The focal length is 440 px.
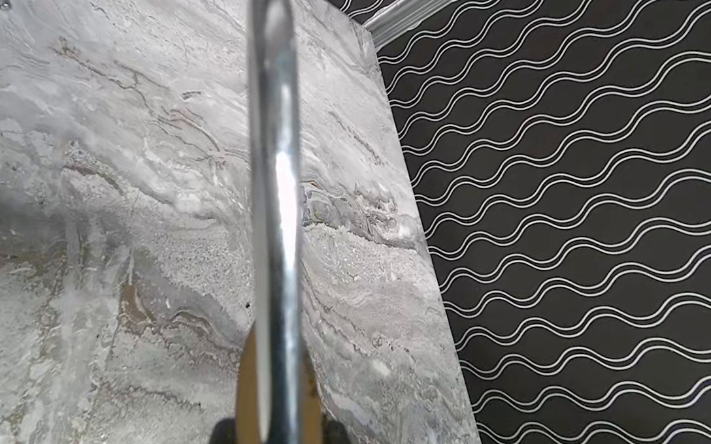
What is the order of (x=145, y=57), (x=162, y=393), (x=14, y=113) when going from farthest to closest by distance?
(x=145, y=57) → (x=162, y=393) → (x=14, y=113)

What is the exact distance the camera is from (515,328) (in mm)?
661

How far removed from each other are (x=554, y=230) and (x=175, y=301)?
522mm

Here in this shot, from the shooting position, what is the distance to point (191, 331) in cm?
29.2

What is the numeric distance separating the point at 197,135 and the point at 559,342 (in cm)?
52.8

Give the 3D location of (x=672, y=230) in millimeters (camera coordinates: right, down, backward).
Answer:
(357, 6, -572)

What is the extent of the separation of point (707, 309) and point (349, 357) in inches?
15.95

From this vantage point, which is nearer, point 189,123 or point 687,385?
point 189,123

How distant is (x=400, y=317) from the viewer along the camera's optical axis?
0.54m

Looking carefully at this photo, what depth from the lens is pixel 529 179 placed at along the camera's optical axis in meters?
0.66

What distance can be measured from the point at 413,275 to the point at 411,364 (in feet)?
0.37

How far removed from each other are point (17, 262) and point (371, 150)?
462 mm

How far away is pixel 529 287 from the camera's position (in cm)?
65.2

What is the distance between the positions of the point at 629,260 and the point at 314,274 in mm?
403

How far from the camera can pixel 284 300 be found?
6.3 cm

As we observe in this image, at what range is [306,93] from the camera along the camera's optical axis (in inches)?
19.97

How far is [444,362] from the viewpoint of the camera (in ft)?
2.00

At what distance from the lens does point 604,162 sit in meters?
0.61

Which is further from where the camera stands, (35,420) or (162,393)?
(162,393)

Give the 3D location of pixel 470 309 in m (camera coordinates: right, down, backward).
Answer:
(0.163, 0.120, -0.696)

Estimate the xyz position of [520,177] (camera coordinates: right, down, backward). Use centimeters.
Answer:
(22.5, -6.1, -66.4)

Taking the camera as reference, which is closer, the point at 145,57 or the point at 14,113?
the point at 14,113

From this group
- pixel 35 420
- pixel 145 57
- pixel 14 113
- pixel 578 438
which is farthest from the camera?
pixel 578 438
